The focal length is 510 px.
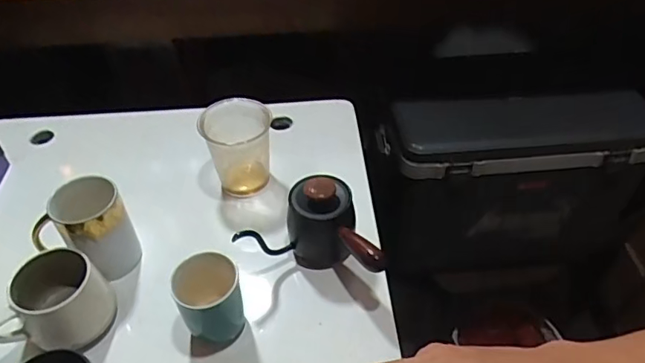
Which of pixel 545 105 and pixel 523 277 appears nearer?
pixel 545 105

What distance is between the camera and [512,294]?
1220 mm

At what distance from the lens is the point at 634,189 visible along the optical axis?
0.977 metres

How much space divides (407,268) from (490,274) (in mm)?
205

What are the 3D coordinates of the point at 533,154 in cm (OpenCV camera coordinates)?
(38.4, -4.9, 92.9)

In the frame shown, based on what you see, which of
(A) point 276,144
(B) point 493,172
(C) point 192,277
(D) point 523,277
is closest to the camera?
(C) point 192,277

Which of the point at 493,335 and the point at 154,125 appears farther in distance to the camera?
the point at 493,335

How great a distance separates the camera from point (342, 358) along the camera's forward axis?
51.5cm

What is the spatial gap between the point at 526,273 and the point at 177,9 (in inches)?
36.60

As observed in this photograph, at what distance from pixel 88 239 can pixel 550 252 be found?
0.967m

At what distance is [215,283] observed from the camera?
0.525 meters

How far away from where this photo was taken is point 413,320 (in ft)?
4.075

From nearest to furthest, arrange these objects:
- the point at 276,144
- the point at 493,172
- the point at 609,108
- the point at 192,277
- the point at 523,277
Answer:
the point at 192,277
the point at 276,144
the point at 493,172
the point at 609,108
the point at 523,277

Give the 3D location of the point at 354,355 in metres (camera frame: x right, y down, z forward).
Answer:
(0.033, 0.176, 0.517)

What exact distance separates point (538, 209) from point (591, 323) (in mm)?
447

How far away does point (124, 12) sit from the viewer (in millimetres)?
810

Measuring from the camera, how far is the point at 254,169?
69.9 centimetres

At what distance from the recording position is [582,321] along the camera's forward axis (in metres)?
1.263

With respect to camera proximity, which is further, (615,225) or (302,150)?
(615,225)

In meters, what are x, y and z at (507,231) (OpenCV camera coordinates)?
(0.386, 0.105, 1.066)

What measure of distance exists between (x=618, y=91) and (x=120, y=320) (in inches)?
39.66

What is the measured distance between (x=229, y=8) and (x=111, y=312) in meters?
0.505

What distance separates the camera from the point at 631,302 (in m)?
1.225
